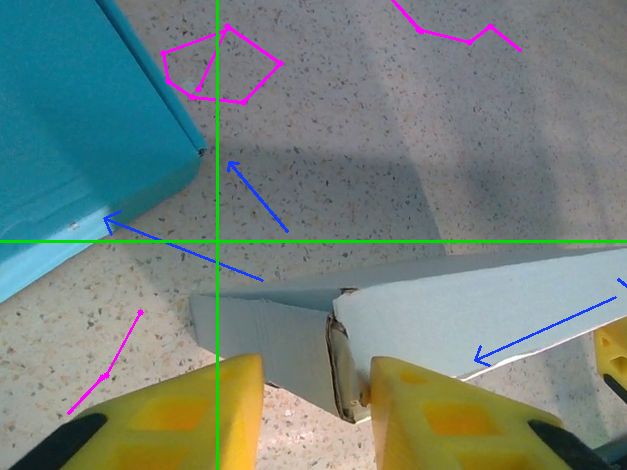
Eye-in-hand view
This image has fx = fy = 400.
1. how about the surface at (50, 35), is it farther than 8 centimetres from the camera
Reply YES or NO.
YES.
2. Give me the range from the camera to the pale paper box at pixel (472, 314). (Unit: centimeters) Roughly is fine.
Roughly 12 centimetres.
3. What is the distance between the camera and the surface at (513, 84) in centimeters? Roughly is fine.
Maybe 39 centimetres.
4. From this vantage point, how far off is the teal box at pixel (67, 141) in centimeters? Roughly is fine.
Somewhere near 16 centimetres.
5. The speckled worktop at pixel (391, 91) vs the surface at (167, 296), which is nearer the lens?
It looks like the surface at (167, 296) is nearer.
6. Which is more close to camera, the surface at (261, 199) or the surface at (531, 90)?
The surface at (261, 199) is nearer the lens.
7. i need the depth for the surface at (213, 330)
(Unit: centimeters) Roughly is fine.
That's 18 centimetres.
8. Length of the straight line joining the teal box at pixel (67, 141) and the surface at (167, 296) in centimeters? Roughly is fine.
It comes to 8 centimetres.
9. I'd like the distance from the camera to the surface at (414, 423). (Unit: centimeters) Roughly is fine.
6 centimetres or so.
